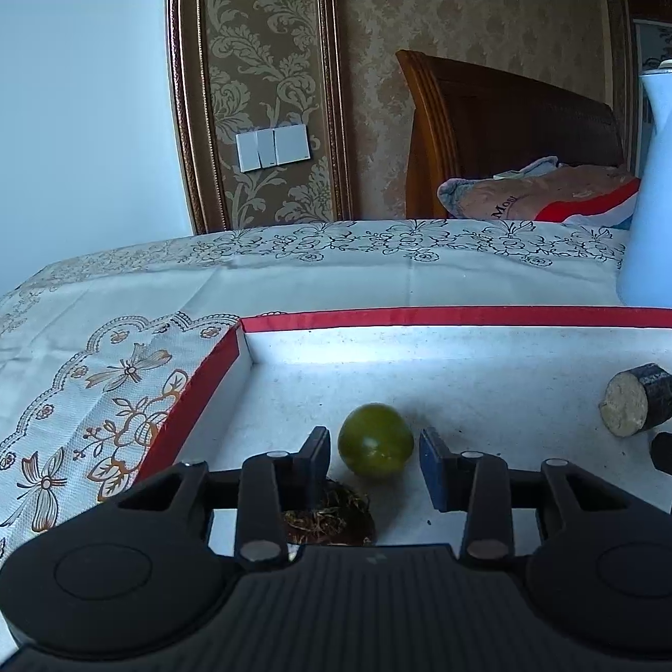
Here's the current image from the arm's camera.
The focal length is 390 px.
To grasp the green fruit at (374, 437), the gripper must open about 3.0 cm.
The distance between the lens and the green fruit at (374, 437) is 15.1 cm.
